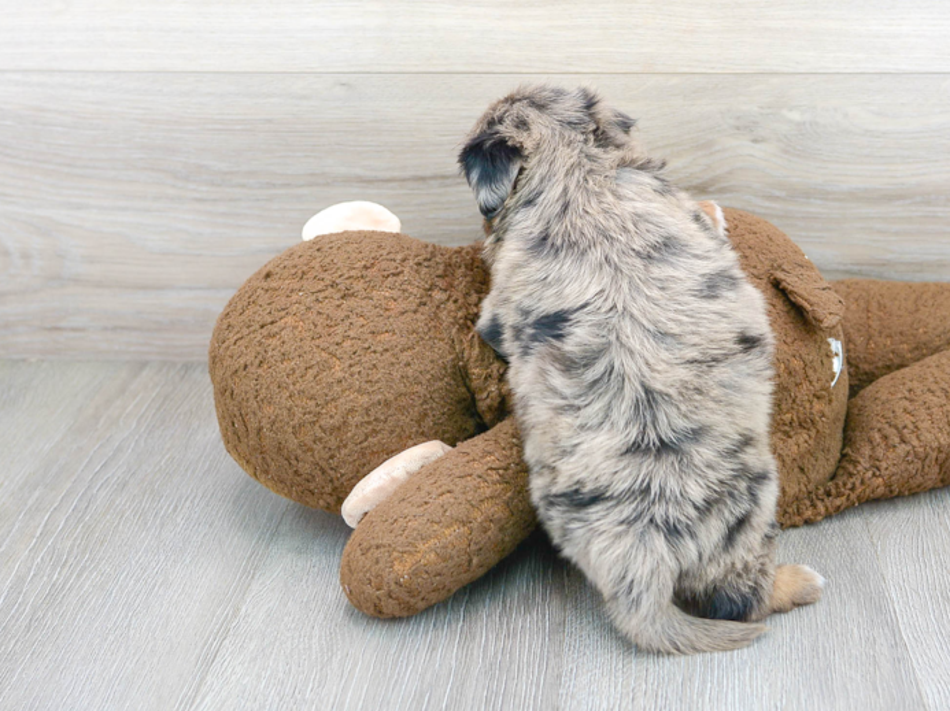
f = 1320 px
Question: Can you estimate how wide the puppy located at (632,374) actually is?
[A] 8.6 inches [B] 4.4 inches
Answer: [B]

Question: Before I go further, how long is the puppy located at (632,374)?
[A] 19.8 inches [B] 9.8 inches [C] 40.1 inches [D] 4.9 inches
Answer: [B]

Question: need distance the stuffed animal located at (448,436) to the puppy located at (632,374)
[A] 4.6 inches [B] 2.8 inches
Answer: [A]

